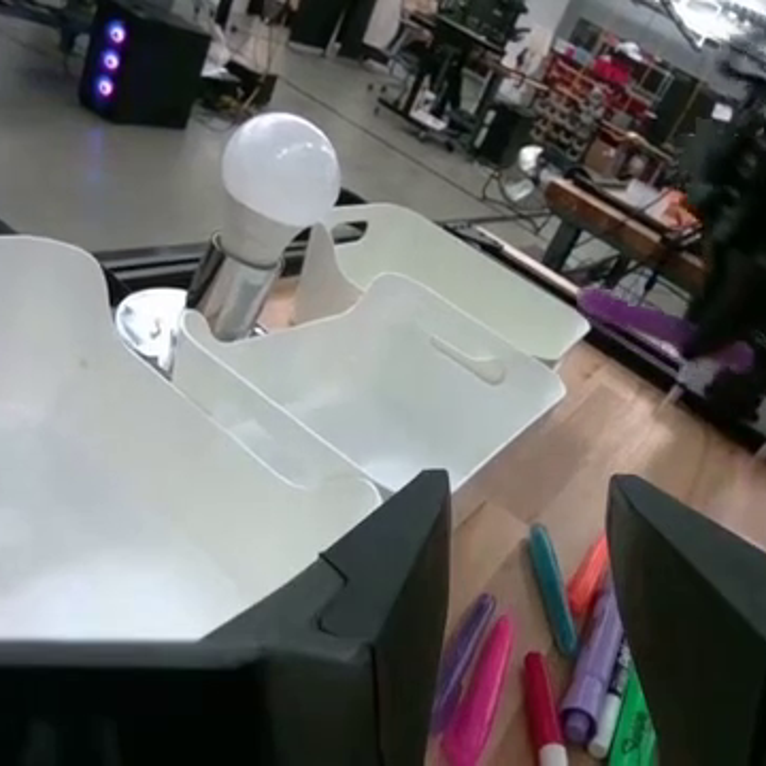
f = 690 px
**Looking from the bottom of the picture upward, is the teal marker at (539, 543) seen later than the purple marker at (581, 703)?**
yes

**If the teal marker at (539, 543) must leave the photo by the nearest side, which way does it travel, right or left?**
right

**If this photo were printed across a two-page spread, which page would the teal marker at (539, 543) be on, left or right?**
right

